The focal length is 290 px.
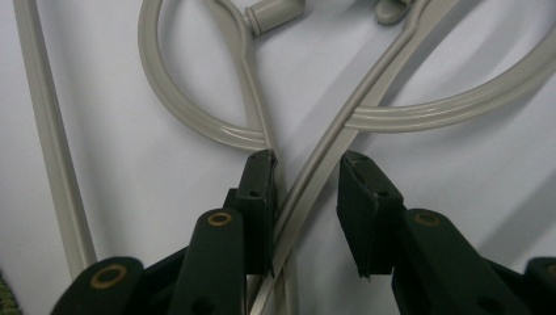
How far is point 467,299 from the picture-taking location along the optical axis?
0.046 metres

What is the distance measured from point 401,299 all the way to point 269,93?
96mm

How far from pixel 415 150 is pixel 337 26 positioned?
0.066 meters

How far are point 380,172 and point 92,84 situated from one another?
6.20 inches

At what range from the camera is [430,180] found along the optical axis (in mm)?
110

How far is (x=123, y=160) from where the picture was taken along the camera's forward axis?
5.58 inches

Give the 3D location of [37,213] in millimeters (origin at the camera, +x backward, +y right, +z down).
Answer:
(-147, -125, 29)

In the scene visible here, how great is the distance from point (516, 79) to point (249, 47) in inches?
4.02

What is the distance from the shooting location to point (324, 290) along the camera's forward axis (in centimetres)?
11.1

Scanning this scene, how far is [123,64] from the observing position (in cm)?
15.4

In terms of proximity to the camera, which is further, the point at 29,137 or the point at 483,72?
the point at 29,137

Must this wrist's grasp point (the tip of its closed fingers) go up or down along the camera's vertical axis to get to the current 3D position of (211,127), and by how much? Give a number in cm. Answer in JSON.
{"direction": "up", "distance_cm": 2.0}

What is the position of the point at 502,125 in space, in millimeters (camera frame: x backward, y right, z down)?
(-108, 86, -12)

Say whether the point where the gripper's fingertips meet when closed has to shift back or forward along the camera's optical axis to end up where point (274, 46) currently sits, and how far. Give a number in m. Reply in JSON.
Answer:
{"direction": "forward", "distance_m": 0.022}

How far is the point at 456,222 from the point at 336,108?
0.211 ft

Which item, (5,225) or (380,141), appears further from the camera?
(5,225)

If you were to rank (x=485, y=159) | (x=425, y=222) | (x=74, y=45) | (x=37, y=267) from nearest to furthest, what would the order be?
(x=425, y=222) < (x=485, y=159) < (x=37, y=267) < (x=74, y=45)

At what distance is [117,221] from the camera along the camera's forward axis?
0.446 feet

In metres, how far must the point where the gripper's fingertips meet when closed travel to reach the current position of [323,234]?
0.025

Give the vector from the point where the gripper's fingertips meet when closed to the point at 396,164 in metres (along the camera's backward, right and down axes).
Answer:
(0.000, 0.038, -0.005)

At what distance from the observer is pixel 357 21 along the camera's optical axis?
0.425 feet

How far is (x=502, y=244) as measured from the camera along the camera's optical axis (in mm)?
101

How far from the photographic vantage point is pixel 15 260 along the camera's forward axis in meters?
0.144

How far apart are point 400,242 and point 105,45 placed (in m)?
0.177

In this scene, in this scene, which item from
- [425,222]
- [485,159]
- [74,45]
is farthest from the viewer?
[74,45]

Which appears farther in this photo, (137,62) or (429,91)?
(137,62)

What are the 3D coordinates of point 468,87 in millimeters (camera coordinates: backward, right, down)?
(-114, 77, -28)
